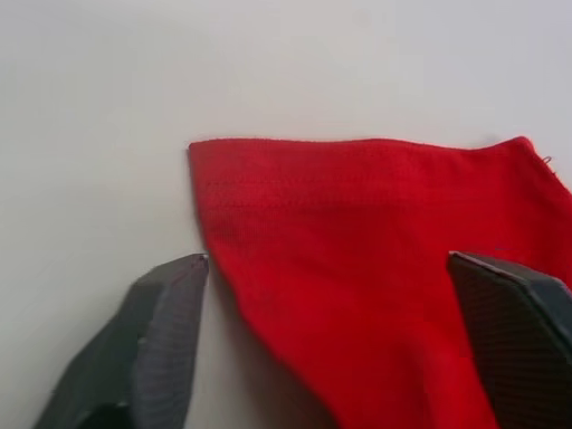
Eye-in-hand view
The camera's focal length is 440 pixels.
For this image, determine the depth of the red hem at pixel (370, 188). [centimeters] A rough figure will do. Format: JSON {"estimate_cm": 12}
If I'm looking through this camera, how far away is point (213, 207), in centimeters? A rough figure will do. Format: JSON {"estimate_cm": 11}
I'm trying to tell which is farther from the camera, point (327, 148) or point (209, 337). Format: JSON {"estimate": "point (327, 148)"}
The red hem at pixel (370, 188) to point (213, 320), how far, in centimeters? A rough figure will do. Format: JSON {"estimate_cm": 5}
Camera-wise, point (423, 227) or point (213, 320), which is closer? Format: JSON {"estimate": "point (213, 320)"}
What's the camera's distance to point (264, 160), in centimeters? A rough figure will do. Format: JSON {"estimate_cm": 11}
